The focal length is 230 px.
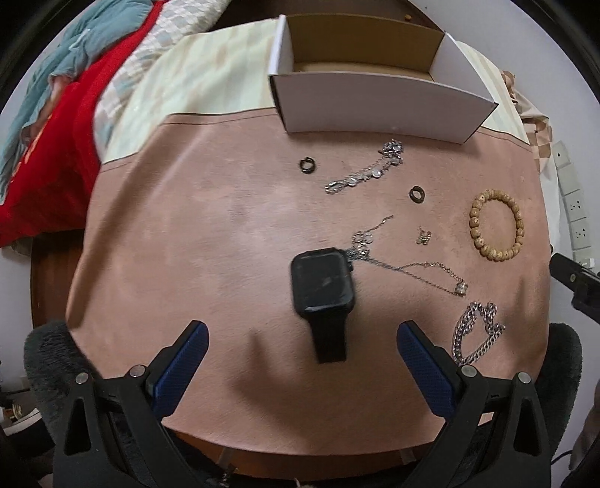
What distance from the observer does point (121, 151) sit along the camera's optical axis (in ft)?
0.661

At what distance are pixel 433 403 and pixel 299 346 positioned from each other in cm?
10.9

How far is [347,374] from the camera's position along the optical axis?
15.5cm

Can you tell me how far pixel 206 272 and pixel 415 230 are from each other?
0.170 m

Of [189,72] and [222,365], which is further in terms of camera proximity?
[189,72]

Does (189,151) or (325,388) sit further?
(189,151)

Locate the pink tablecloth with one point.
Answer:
[187,225]

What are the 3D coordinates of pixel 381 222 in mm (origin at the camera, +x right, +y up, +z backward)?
(61, 25, -167)

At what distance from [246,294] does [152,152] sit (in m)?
0.168

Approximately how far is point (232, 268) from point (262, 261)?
0.025 metres

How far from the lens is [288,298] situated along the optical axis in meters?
0.166

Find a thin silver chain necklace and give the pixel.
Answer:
[408,267]

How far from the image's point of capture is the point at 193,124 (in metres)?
0.186

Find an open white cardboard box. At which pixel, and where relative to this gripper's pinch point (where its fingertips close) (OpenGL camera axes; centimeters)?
(382, 109), offset (6.4, 15.0, -1.7)

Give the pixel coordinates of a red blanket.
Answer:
(49, 150)

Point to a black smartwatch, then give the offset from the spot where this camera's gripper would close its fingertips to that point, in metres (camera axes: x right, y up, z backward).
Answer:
(323, 286), offset (0.012, 0.018, 0.010)

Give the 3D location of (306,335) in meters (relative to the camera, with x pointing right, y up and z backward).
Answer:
(0.004, -0.059, -0.162)

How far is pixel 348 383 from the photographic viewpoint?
154mm

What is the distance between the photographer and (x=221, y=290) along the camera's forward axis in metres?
0.171

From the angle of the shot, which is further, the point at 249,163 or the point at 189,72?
the point at 189,72

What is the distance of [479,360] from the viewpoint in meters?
0.143

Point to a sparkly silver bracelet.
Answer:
(365,172)

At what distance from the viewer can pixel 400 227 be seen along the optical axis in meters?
0.166
